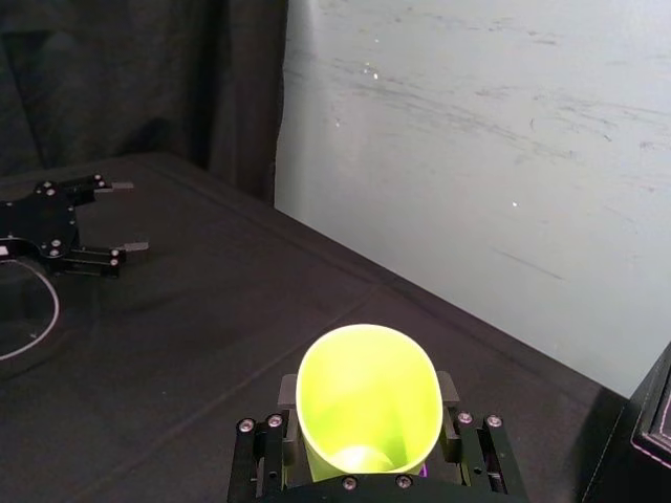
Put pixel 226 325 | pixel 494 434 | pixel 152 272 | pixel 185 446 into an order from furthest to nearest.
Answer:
pixel 152 272
pixel 226 325
pixel 185 446
pixel 494 434

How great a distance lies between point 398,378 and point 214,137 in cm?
79.5

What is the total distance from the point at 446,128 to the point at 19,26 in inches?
26.82

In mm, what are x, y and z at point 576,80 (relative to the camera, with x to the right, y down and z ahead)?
(314, -237, 543)

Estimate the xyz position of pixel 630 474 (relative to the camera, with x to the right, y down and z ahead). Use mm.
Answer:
(183, 136, 258)

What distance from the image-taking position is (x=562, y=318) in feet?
2.173

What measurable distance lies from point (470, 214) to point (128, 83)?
25.31 inches

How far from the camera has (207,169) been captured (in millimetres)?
877

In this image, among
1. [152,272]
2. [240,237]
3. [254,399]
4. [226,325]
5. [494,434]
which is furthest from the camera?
[240,237]

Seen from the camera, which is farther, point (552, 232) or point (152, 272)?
point (552, 232)

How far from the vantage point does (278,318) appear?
0.444m

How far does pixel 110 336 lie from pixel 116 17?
56.2 centimetres

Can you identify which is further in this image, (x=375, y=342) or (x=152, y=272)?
(x=152, y=272)

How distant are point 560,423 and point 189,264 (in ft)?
1.418

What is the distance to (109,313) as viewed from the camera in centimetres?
42.5

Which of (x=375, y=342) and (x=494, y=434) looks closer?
(x=494, y=434)

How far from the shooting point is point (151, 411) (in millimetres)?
335

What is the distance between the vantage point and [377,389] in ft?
0.589

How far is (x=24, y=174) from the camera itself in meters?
0.680

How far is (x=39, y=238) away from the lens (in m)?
0.322

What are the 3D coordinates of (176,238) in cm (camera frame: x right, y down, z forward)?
(-22.2, -2.7, 56.0)

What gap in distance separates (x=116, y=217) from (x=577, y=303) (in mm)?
704

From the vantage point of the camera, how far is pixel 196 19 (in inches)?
28.05
